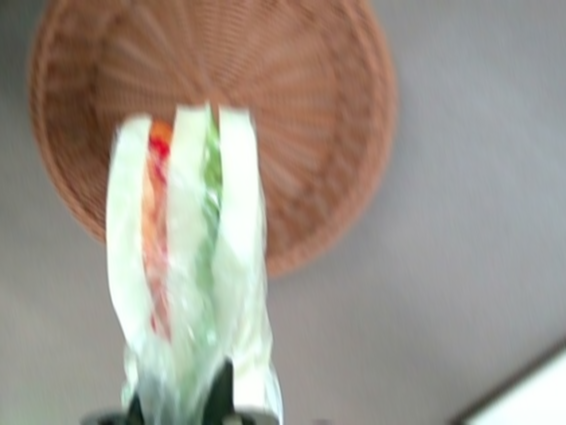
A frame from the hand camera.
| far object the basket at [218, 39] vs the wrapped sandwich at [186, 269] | basket |
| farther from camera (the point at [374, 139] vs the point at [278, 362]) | point at [278, 362] |
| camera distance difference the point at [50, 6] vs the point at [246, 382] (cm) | 24.0 |
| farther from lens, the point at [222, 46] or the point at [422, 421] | point at [422, 421] |
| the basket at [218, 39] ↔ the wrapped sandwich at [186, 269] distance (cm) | 32.7 |
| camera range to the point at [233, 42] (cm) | 42.8 |
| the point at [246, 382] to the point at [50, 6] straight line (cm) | 36.0 |
